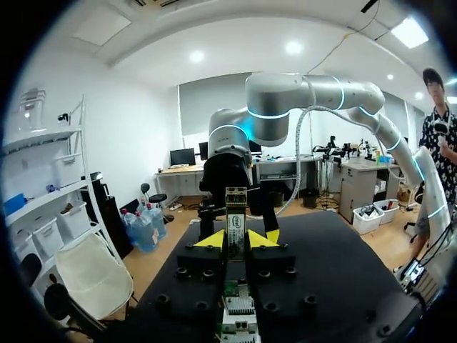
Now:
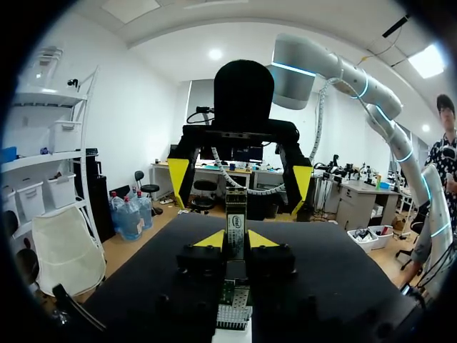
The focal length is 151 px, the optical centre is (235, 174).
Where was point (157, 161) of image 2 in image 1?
[160, 170]
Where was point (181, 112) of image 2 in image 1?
[174, 116]
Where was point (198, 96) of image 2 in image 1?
[189, 96]
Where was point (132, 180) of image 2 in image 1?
[139, 193]
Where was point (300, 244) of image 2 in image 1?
[299, 237]
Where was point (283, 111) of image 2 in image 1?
hidden
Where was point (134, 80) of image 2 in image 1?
[122, 97]
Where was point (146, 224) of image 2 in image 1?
[161, 233]
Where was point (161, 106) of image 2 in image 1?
[153, 116]
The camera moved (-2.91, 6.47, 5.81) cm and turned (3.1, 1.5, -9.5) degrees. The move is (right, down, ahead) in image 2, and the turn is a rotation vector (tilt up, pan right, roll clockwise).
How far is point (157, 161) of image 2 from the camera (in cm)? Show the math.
In image 1: (160, 170)
Lens distortion: too large to triangulate
Estimated depth ~ 254.5 cm
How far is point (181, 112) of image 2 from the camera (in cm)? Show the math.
In image 1: (174, 116)
Lens distortion: too large to triangulate
Estimated depth ~ 301.5 cm
